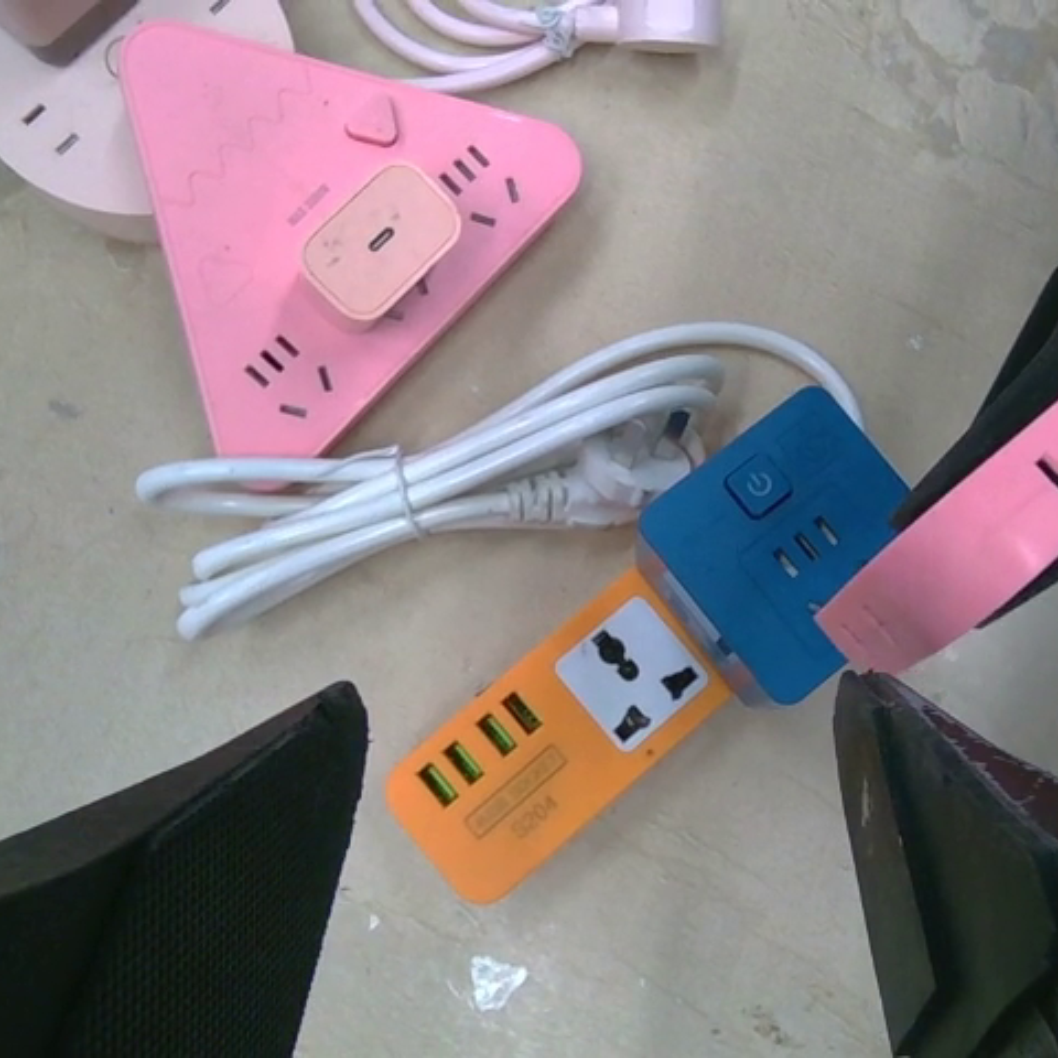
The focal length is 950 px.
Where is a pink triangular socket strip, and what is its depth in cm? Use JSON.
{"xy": [263, 126], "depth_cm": 27.3}
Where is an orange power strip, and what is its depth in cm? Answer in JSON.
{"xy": [613, 688], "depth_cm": 27.8}
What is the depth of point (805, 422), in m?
0.233
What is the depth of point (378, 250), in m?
0.248
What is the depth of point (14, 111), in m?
0.287
